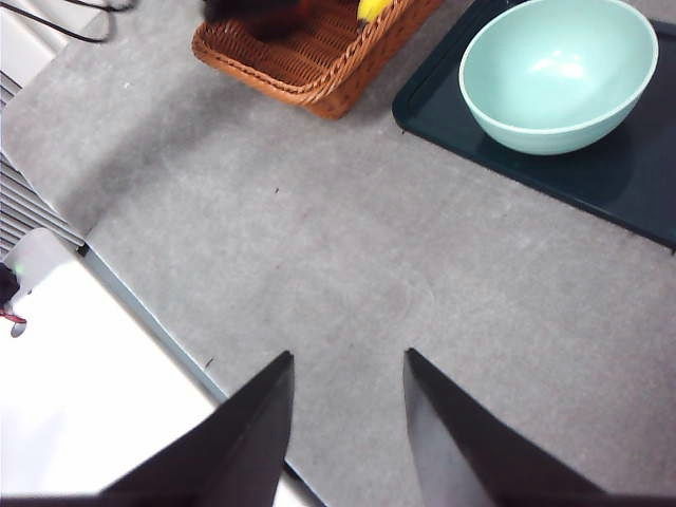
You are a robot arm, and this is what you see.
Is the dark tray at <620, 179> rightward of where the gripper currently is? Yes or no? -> Yes.
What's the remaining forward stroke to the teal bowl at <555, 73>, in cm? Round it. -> 29 cm.
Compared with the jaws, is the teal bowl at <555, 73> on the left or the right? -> Right.
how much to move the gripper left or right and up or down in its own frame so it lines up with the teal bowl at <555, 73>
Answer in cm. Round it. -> Right by 16 cm, up by 7 cm.
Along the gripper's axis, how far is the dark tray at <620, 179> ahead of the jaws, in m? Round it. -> 0.21 m.
